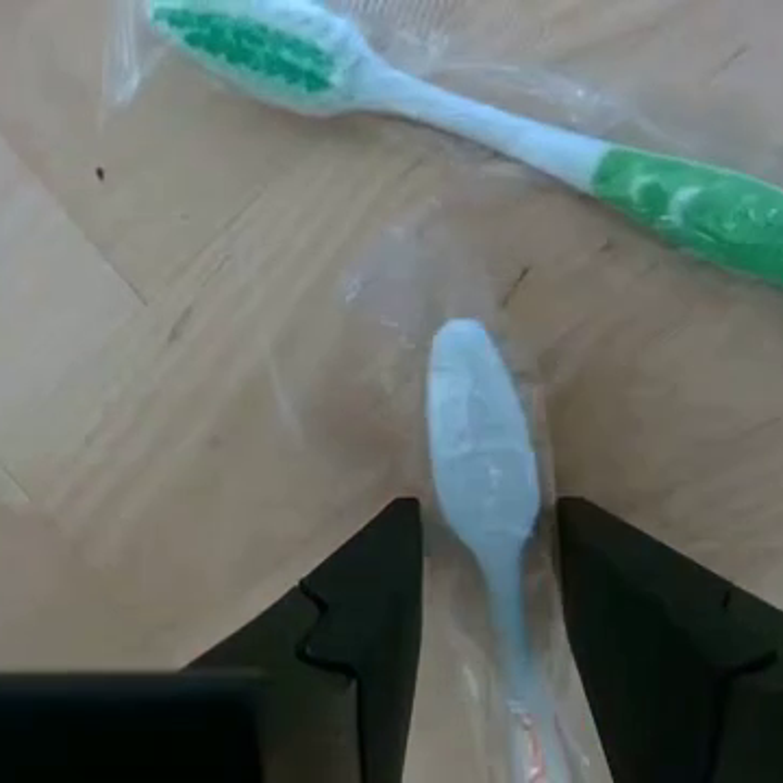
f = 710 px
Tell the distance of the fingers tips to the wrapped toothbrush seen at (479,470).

around 0.015 m

